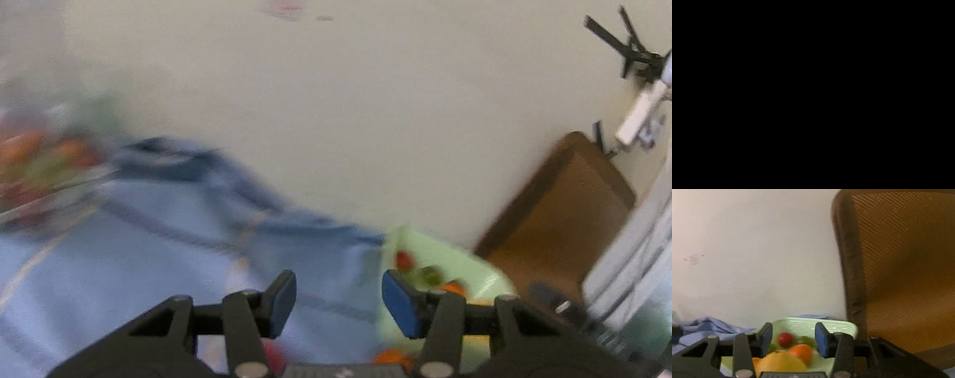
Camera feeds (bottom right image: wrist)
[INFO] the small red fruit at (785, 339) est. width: 3 cm.
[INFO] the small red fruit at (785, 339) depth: 30 cm.
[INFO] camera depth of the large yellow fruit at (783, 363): 17 cm.
